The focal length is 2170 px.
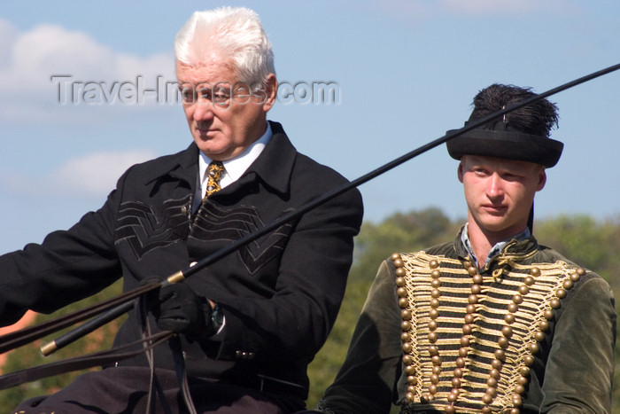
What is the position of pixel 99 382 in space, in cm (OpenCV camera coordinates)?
(-66, 55, 682)

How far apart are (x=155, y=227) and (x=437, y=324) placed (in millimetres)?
1233

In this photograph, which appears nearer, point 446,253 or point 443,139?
point 443,139

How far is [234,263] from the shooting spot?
730cm

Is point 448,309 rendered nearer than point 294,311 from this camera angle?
No

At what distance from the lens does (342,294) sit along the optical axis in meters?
7.29

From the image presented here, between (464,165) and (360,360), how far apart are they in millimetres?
906

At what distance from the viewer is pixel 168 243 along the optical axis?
7645mm

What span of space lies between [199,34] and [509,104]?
130 centimetres

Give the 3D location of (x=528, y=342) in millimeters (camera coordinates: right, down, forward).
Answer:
(801, 497, 7973)

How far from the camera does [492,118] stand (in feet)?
21.0

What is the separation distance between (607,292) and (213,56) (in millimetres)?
1731

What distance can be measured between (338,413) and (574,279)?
1.02 meters

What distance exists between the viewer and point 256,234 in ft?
20.6

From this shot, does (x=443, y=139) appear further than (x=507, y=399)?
No

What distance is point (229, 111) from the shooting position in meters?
7.57

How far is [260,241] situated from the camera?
7.34 m

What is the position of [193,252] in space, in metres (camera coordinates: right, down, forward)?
(-0.40, 0.16, 7.48)

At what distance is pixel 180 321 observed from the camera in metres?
6.07

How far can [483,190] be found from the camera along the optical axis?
791 cm

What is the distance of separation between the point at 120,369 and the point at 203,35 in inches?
49.7
